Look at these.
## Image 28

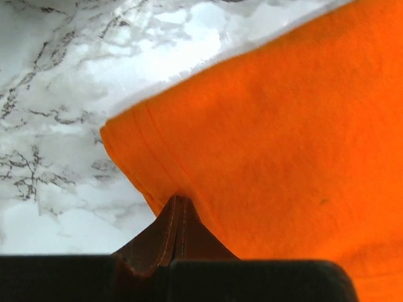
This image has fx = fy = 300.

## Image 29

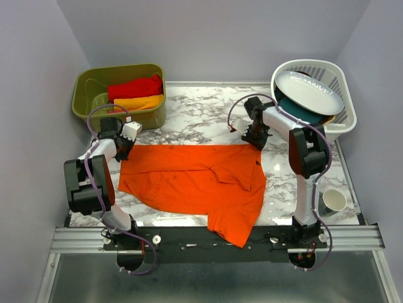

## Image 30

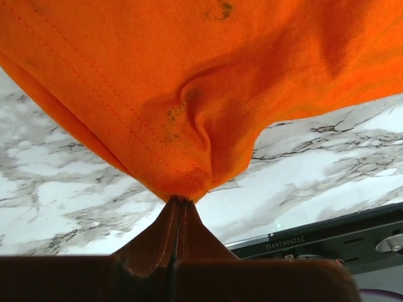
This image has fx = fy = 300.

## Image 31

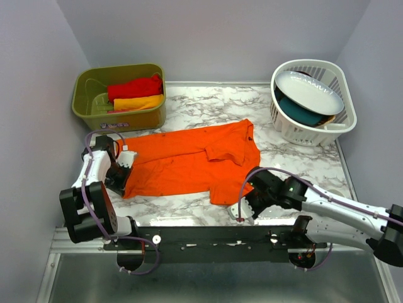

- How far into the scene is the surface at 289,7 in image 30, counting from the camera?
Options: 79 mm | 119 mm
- 119 mm
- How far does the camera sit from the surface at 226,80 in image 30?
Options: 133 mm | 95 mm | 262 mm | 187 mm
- 133 mm
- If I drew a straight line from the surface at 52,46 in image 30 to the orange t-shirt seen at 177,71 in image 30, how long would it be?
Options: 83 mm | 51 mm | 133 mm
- 51 mm
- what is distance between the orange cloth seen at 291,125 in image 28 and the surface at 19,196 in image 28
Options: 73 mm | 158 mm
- 158 mm
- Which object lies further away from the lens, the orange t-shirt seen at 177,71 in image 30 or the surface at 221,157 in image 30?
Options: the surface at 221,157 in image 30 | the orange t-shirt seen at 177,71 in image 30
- the surface at 221,157 in image 30
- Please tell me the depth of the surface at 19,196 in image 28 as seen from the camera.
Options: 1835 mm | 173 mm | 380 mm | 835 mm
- 173 mm
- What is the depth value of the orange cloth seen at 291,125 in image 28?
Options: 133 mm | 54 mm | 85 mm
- 133 mm
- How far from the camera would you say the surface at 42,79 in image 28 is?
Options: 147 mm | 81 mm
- 147 mm
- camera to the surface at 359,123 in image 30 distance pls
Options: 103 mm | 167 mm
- 167 mm
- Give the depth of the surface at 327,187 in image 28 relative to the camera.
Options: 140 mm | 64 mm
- 140 mm
